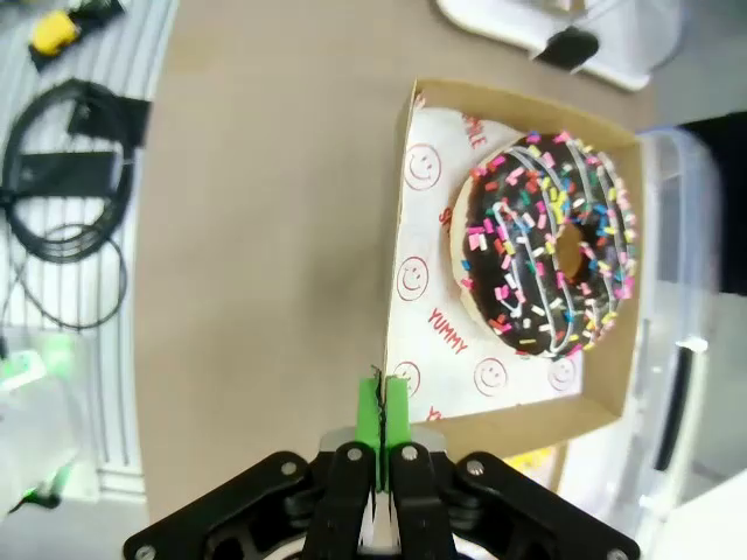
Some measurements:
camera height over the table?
around 0.368 m
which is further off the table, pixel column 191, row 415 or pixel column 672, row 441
pixel column 672, row 441
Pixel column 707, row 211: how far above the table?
around 0.173 m
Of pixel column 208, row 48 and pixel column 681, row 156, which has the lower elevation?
pixel column 208, row 48
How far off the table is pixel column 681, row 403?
around 0.201 m
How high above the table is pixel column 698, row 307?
around 0.186 m
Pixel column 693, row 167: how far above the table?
around 0.177 m
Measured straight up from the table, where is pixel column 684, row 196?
around 0.178 m
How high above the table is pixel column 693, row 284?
around 0.186 m
